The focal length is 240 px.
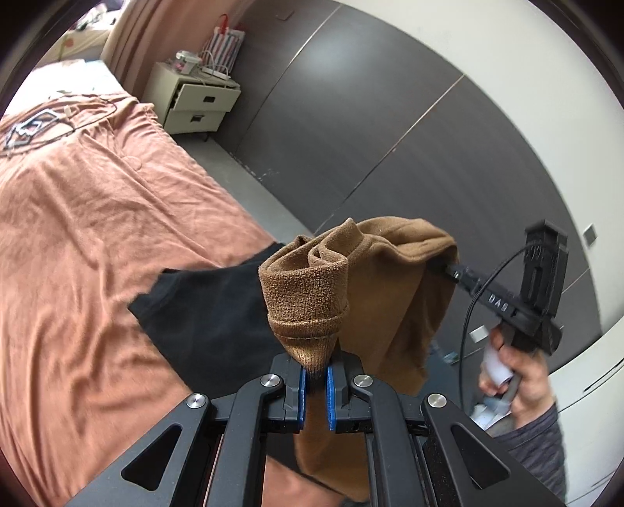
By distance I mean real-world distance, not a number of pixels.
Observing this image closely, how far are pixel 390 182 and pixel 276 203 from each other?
2.141ft

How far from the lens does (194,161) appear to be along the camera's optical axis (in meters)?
0.432

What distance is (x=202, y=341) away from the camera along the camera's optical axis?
0.234m

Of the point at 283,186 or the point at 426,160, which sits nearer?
the point at 426,160

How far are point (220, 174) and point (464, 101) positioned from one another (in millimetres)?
1299

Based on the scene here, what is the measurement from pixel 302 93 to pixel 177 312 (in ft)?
4.078

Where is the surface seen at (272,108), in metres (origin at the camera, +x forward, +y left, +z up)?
(1.107, 0.229, 0.904)

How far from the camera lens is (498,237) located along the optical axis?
0.905 meters

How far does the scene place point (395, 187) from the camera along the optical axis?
1049mm

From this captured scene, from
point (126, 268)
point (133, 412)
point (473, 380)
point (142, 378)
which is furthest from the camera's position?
point (473, 380)

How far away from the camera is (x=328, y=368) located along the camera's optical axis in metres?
0.093

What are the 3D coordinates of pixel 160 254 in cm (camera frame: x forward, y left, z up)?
(28.0, 20.9, 2.2)

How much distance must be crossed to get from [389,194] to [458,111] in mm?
548

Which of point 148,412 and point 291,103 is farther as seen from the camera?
point 291,103

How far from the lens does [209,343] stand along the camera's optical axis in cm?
23.7

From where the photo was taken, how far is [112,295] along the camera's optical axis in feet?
0.683

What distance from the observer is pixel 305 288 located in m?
0.092

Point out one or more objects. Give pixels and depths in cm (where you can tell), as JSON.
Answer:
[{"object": "brown fleece garment", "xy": [374, 281], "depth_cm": 13.6}, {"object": "rust-coloured cover", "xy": [86, 218]}, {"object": "black garment", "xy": [211, 312], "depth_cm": 26.1}]
